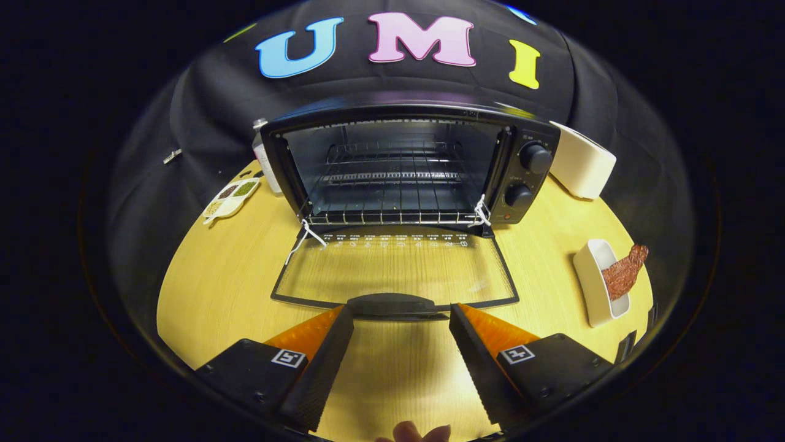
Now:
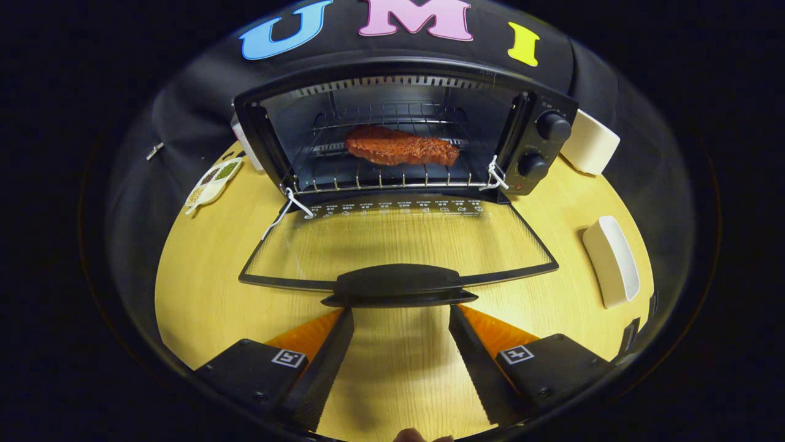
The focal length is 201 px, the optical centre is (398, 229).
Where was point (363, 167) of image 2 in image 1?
[369, 200]
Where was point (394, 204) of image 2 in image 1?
[392, 237]
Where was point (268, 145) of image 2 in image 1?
[289, 175]
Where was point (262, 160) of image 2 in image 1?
[283, 188]
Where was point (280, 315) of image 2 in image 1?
[288, 322]
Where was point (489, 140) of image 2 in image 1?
[479, 174]
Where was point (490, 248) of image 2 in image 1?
[478, 271]
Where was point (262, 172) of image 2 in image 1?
[278, 195]
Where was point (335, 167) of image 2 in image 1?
[345, 197]
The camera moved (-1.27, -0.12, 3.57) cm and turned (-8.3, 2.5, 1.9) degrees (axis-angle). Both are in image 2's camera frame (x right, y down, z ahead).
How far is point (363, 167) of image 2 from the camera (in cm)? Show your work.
Match in image 1: (369, 200)
Lens distortion: too large to triangulate
Estimated depth: about 26.7 cm
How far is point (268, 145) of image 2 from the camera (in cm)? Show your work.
Match in image 1: (289, 175)
Lens distortion: too large to triangulate
Estimated depth: about 16.2 cm
